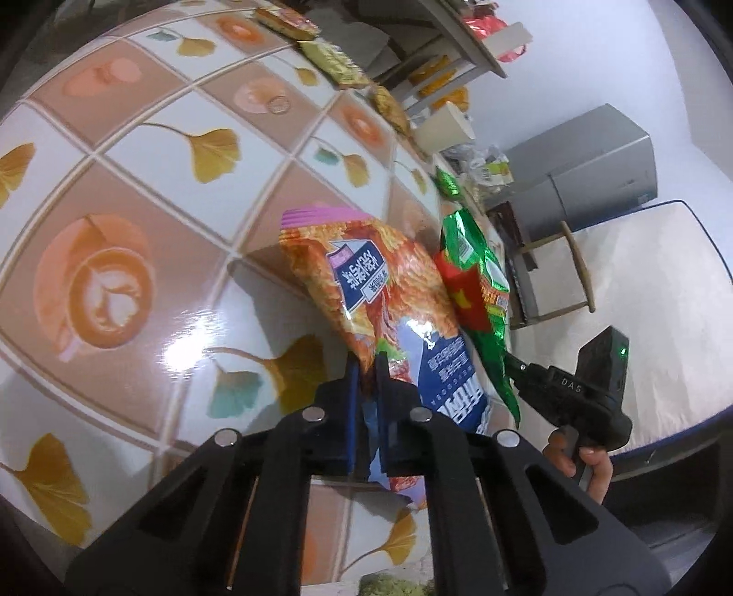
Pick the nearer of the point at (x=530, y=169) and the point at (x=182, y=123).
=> The point at (x=182, y=123)
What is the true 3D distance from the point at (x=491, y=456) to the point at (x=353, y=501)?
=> 10.5 cm
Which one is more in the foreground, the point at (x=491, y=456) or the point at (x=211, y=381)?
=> The point at (x=491, y=456)
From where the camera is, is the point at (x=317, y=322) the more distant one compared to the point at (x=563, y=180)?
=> Nope
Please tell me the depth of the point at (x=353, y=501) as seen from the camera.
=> 12.7 cm
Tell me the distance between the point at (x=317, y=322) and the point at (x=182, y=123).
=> 15.2 cm
